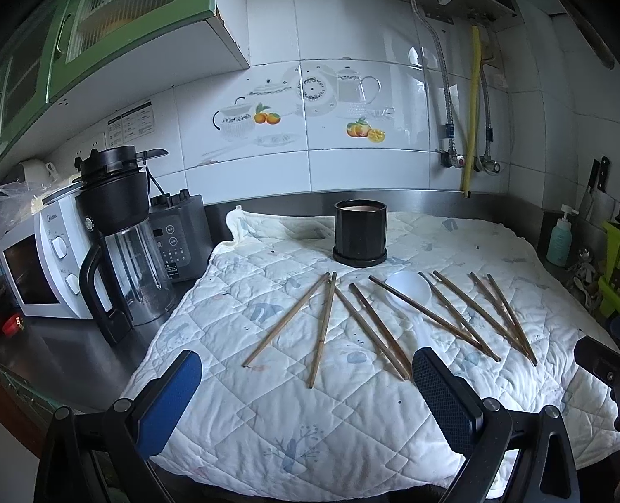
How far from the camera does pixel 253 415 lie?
0.688 ft

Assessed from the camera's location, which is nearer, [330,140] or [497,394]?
[497,394]

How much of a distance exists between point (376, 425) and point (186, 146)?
712 millimetres

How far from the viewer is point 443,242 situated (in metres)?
0.58

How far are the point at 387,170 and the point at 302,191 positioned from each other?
23.4 centimetres

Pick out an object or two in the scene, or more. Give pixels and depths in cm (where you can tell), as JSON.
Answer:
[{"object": "black cylindrical holder", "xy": [360, 233], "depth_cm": 46.5}, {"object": "white quilted cloth", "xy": [347, 419], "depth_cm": 20.2}, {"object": "white plastic spoon", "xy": [409, 288], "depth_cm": 38.2}, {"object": "white microwave", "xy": [37, 266]}, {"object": "blender jug", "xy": [117, 246], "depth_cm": 32.4}]

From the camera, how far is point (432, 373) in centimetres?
8.3

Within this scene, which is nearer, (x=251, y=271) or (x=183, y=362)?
(x=183, y=362)

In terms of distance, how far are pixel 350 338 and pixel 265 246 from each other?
37.7 cm

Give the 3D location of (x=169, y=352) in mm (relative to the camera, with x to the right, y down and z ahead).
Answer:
(-194, 135, 293)

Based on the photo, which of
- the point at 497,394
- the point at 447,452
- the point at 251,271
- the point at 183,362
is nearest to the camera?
the point at 183,362

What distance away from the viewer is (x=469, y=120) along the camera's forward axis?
53.7cm

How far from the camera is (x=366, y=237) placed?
0.47 meters

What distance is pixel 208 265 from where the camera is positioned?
544mm

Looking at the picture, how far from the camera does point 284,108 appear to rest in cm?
56.3

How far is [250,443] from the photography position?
0.18m

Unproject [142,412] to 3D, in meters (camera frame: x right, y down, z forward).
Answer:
(-0.053, 0.049, 0.055)

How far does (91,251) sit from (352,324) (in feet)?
1.37
